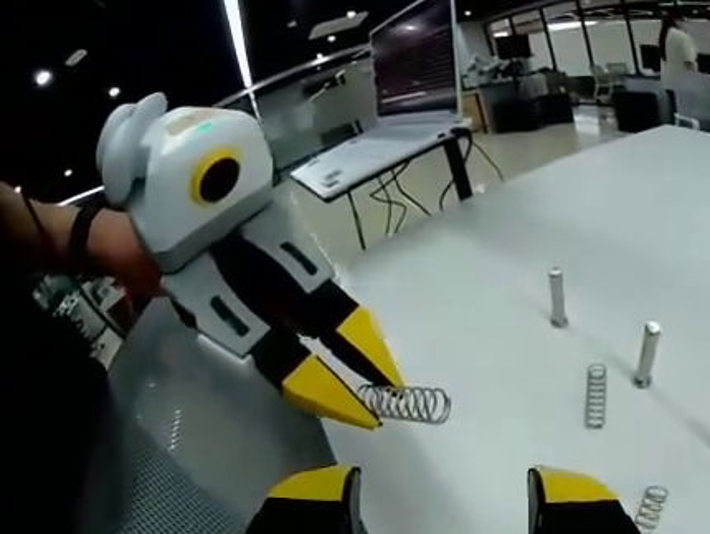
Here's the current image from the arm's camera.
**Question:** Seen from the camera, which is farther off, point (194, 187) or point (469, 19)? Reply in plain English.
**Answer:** Point (469, 19).

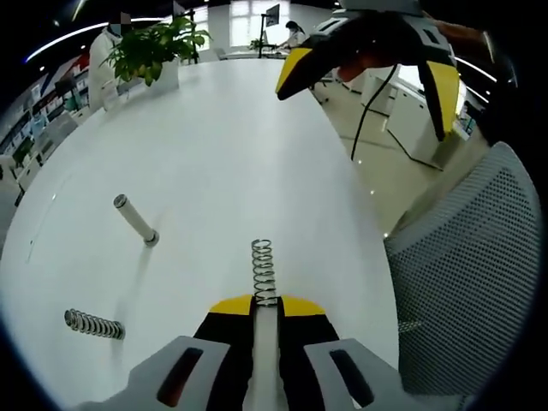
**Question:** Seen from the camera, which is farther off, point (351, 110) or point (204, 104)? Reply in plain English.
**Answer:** Point (351, 110).

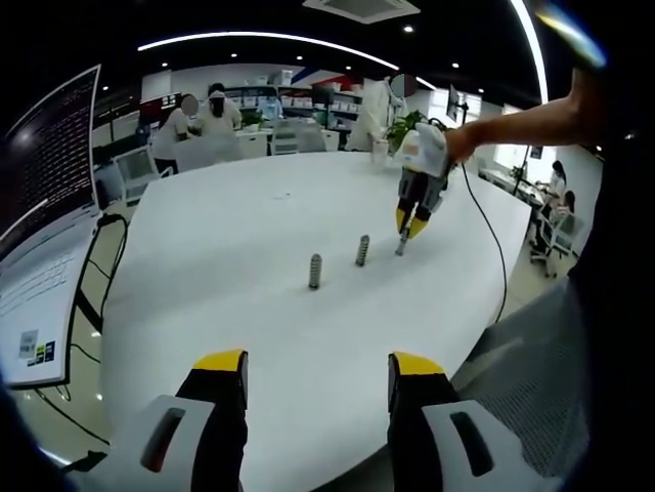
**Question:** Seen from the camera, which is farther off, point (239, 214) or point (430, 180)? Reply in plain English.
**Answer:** Point (239, 214).

